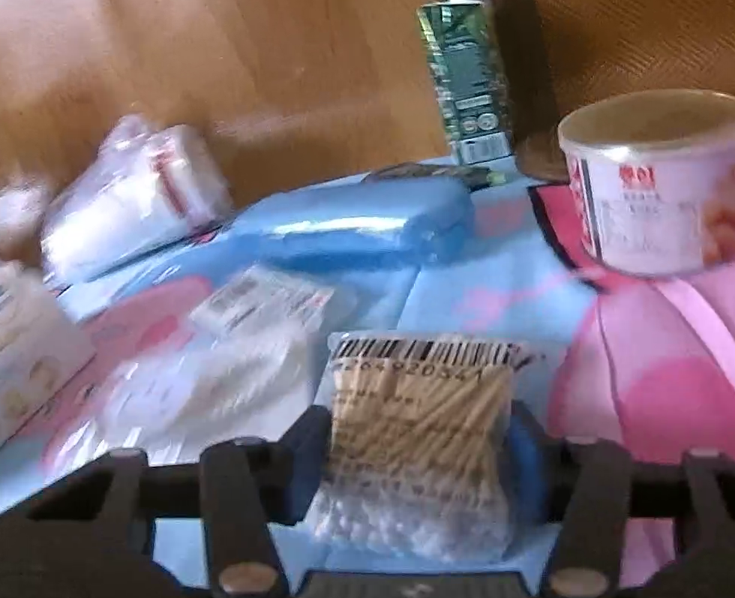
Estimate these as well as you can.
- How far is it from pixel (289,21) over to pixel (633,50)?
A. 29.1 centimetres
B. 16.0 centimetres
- A. 29.1 centimetres
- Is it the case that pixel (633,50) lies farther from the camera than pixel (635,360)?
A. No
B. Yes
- B. Yes
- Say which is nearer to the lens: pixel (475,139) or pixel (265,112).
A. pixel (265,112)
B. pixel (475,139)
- B. pixel (475,139)
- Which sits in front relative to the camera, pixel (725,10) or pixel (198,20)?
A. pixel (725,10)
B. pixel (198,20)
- A. pixel (725,10)
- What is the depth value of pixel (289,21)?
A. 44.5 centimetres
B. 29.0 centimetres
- A. 44.5 centimetres
